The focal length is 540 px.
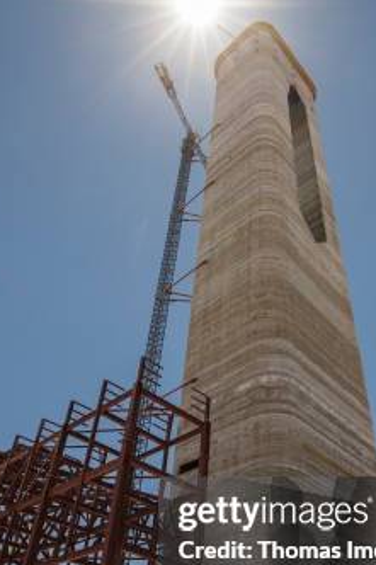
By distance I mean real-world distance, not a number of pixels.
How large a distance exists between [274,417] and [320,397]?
14.7 feet

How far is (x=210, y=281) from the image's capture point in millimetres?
32833

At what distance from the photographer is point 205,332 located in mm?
30119

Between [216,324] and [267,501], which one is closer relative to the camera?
[267,501]

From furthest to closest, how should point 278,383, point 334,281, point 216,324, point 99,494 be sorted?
1. point 334,281
2. point 216,324
3. point 278,383
4. point 99,494

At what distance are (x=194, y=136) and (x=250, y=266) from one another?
44296mm

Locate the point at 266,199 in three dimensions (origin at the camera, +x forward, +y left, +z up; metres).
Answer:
(33.64, -4.84, 4.94)

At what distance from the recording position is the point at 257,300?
28.2 meters

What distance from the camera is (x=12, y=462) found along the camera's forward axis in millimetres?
18145

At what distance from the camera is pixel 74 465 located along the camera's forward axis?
20.5m

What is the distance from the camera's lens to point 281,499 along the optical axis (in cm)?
2040

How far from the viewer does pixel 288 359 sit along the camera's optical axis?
2546 centimetres

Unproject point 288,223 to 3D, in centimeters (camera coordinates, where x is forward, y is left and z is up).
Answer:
(3298, -611, 348)

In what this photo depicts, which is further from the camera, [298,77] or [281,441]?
[298,77]

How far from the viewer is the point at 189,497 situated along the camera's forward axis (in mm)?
16788

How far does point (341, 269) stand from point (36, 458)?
2575cm

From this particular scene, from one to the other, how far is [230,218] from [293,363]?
12609 mm

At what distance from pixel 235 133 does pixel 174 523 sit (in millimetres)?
31287

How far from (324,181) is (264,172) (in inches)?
382

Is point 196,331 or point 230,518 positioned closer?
point 230,518

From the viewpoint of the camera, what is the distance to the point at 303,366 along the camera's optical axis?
2629 cm

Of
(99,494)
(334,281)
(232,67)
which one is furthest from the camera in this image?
(232,67)

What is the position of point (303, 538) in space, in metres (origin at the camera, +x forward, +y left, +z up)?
(20.34, -4.63, -10.25)
